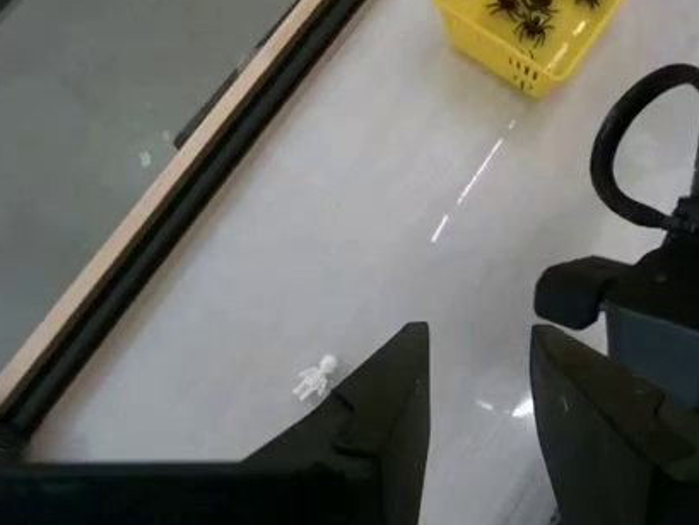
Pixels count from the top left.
deeper of pixel <622, 332> and pixel <197, 226>	Pixel <197, 226>
pixel <655, 53> observed depth	0.414 m
the white trinket at <317, 378> distance from viewpoint	0.381 m
range pixel <622, 332> to the white trinket at <317, 378>	0.230 m
